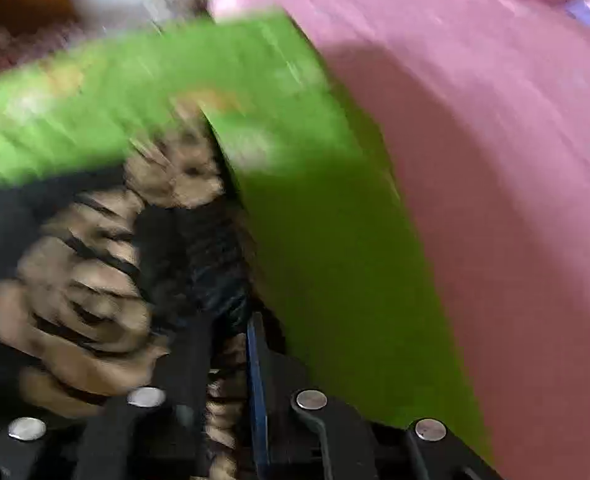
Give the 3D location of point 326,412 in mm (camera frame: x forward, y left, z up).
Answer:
(73, -7, -35)

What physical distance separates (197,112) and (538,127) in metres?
0.412

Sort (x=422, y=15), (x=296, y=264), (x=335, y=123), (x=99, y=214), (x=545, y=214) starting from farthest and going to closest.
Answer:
1. (x=422, y=15)
2. (x=545, y=214)
3. (x=335, y=123)
4. (x=296, y=264)
5. (x=99, y=214)

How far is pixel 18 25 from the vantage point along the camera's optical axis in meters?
1.136

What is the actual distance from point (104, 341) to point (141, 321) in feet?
0.054

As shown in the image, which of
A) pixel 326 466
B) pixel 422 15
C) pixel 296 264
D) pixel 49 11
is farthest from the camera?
pixel 49 11

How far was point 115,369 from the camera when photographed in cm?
12.0

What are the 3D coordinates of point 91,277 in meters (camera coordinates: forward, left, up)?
(0.139, 0.082, -0.016)

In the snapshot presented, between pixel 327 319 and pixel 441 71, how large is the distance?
471 millimetres

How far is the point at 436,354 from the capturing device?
0.162 meters

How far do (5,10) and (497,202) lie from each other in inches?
72.14

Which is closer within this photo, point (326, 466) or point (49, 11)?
point (326, 466)

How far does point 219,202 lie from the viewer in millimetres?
152

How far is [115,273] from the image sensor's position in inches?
5.45

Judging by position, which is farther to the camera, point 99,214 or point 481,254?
point 481,254

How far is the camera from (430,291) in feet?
0.598

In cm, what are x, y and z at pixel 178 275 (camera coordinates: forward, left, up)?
(13.1, 4.1, -1.3)

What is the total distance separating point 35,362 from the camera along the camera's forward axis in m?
0.120

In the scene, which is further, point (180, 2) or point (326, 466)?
point (180, 2)

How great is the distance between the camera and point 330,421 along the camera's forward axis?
7.0 centimetres

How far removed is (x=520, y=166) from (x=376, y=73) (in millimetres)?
236

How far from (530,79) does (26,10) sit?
5.778 ft

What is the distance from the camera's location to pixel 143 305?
0.130 meters
